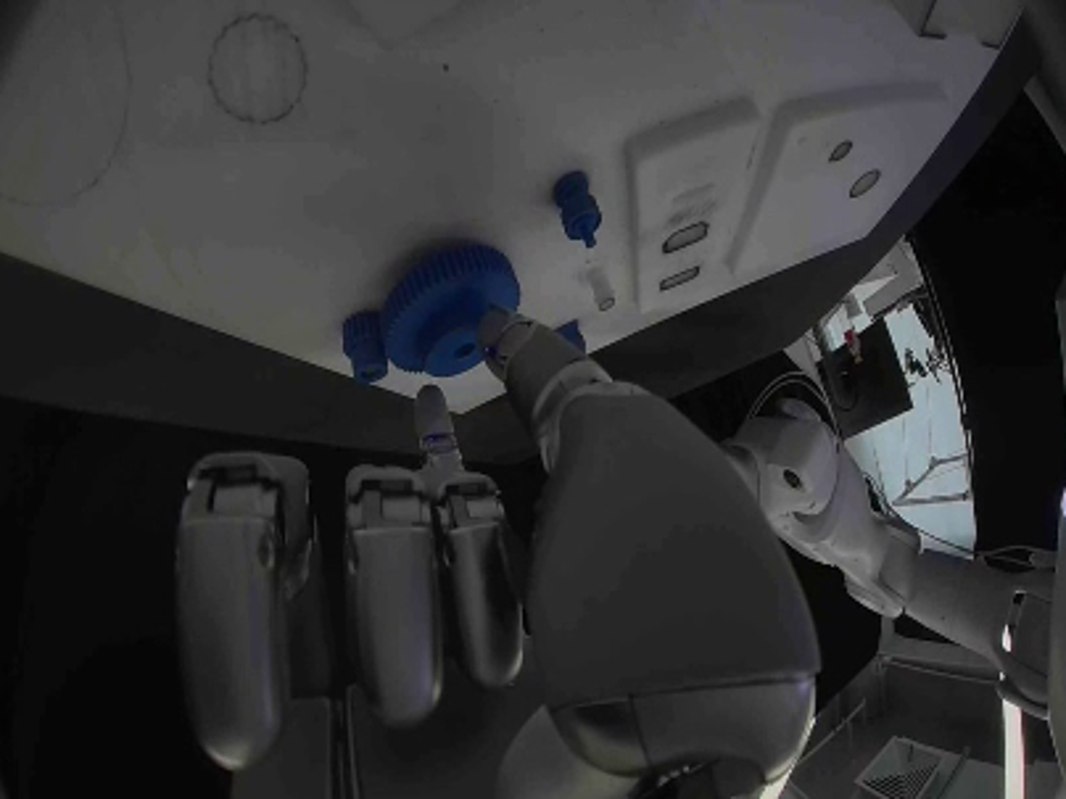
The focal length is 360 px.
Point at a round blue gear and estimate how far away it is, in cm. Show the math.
Location: (431, 315)
Opposite edges: (406, 371), (487, 247)
Span in the image = √((487 − 406)² + (371 − 247)²) = 148 px
Physical span ≈ 5.6 cm
Distance = focal length × physical span ÷ span in the image = 360 × 5.6 ÷ 148 = 13.6 cm
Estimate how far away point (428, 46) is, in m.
0.060
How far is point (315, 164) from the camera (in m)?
0.076
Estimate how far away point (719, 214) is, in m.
0.141
